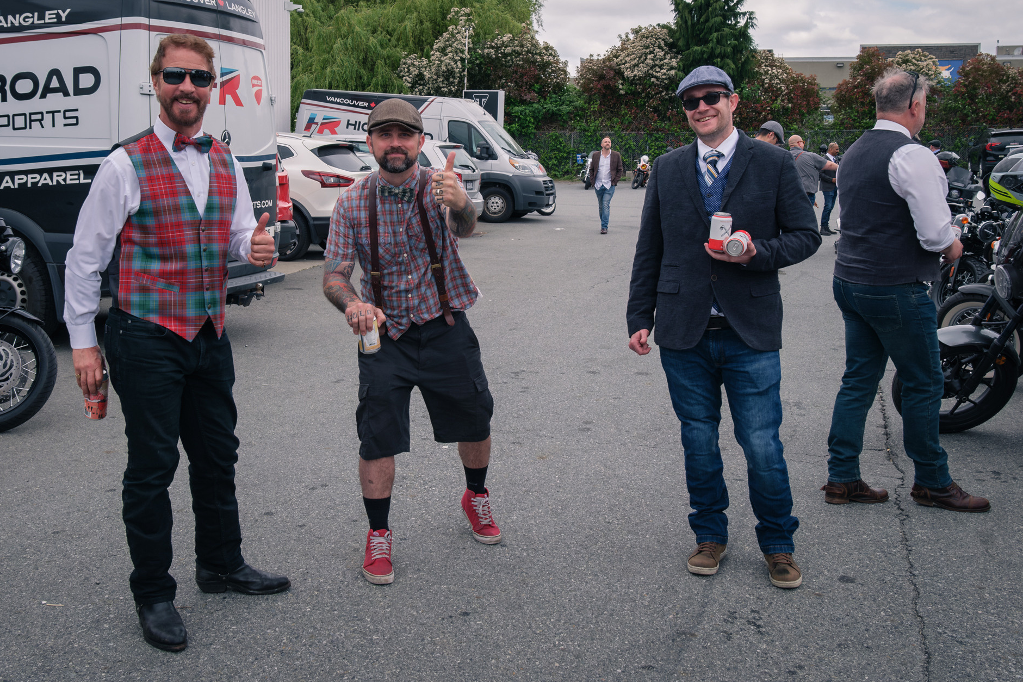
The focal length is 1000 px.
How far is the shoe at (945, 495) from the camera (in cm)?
427.0
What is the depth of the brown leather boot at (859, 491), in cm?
426.5
